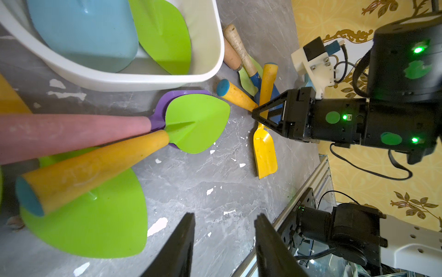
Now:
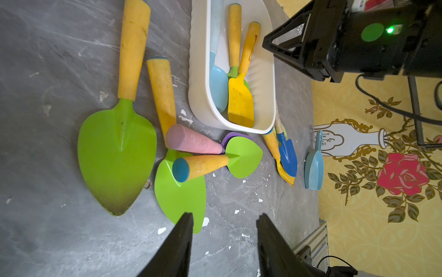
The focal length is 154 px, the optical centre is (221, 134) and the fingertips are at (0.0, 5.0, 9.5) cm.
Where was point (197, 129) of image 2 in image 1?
[101, 105]
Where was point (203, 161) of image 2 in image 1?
[90, 162]
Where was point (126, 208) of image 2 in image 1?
out of view
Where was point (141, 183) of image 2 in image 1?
out of view
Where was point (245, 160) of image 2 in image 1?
[205, 125]
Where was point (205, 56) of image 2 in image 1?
out of view
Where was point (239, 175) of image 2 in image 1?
[197, 149]
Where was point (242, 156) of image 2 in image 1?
[199, 121]
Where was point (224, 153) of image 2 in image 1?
[161, 128]
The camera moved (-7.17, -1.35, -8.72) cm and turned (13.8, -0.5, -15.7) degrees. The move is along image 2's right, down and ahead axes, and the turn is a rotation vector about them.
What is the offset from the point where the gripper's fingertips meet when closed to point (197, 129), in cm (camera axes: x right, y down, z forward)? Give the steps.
Same point in image 1: (101, 105)
Lens distortion: small
Without the rotation = (101, 105) rotated by (-13.8, 0.5, 15.7) degrees = (115, 112)
Shift in x = 115 - 197 = -82 px
Pixels from centre = 115 - 221 = -106 px
Depth = (focal length * move right - pixels from centre * move ahead) / shift = (154 * (-7.17) - (-106) * (-8.72)) / (-82) = (-1104.18 - 924.32) / (-82) = -2028.5 / (-82) = 24.7 cm
Right of the camera ≈ -3.7 cm
Down from the camera ≈ -0.7 cm
From the fingertips = (right, down, depth) - fingertips = (-3.7, -0.7, 24.7) - (0.0, 5.0, 9.5) = (-3.7, -5.7, 15.2) cm
Between the fingers? no
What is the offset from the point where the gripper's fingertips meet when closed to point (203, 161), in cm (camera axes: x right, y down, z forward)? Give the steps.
Same point in image 1: (90, 162)
Lens distortion: small
Without the rotation = (90, 162) rotated by (-13.8, 0.5, 15.7) degrees = (78, 163)
Shift in x = 78 - 203 = -125 px
Pixels from centre = 78 - 221 = -143 px
Depth = (focal length * move right - pixels from centre * move ahead) / shift = (154 * (-7.17) - (-143) * (-8.72)) / (-125) = (-1104.18 - 1246.96) / (-125) = -2351.14 / (-125) = 18.8 cm
Right of the camera ≈ -2.2 cm
Down from the camera ≈ 3.1 cm
From the fingertips = (right, down, depth) - fingertips = (-2.2, 3.1, 18.8) - (0.0, 5.0, 9.5) = (-2.2, -1.9, 9.3) cm
Between the fingers? no
